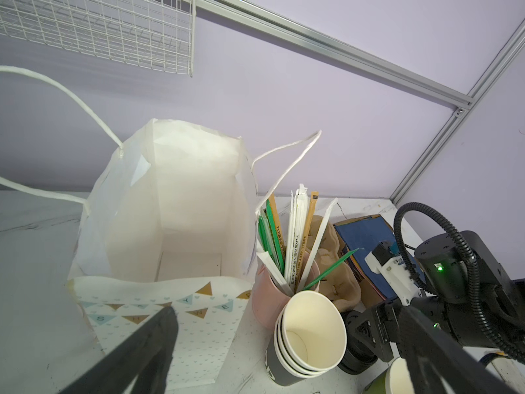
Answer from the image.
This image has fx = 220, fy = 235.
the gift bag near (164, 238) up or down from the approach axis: down
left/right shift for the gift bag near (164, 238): left: 23.8 cm
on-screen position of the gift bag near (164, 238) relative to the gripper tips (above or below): above
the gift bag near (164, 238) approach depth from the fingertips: 27.1 cm
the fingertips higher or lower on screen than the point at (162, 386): higher
